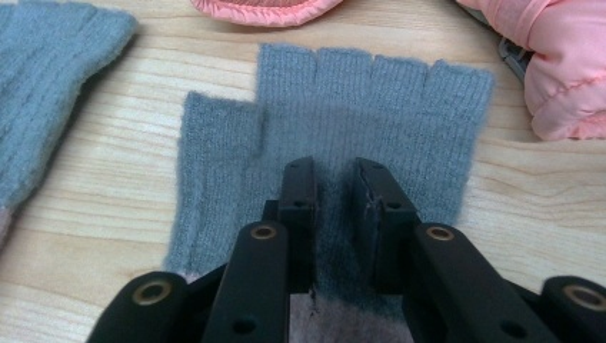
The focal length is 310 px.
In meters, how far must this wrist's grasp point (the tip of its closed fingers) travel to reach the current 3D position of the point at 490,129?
0.072

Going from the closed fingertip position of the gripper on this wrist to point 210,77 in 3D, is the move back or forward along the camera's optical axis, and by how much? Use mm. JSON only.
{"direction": "forward", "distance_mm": 32}

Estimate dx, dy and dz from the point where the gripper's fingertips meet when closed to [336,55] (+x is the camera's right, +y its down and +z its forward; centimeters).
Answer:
(0.4, -5.0, 0.5)

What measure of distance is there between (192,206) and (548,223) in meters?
0.124

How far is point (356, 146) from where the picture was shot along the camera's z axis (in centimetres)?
10.0

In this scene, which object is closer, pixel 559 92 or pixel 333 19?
pixel 559 92

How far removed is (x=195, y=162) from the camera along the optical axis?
0.104 metres

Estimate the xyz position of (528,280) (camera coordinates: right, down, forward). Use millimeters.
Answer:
(76, 37, 103)

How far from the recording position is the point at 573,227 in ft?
0.356

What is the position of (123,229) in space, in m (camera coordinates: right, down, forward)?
(-0.069, 0.023, 0.119)

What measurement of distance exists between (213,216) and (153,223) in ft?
0.123

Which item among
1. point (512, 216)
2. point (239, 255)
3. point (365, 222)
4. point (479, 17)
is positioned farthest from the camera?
point (479, 17)

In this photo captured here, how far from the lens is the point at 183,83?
0.472 ft

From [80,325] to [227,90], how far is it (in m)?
0.105

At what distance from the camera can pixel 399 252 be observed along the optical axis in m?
0.072

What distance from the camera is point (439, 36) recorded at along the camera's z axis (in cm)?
14.4

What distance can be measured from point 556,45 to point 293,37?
0.102m

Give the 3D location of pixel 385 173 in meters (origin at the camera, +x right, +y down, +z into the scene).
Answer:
(0.023, 0.001, 0.088)

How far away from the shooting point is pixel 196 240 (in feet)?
0.318

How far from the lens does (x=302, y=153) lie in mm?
101

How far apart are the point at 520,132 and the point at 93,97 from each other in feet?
0.614

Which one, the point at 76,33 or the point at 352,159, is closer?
the point at 352,159

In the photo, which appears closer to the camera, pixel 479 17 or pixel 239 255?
pixel 239 255

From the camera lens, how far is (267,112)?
0.107 metres

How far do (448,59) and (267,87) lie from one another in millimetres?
84

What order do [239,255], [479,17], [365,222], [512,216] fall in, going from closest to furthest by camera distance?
[239,255] → [365,222] → [512,216] → [479,17]

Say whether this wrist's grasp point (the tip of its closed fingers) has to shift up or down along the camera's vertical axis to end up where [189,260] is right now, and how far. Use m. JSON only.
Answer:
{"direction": "down", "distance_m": 0.021}
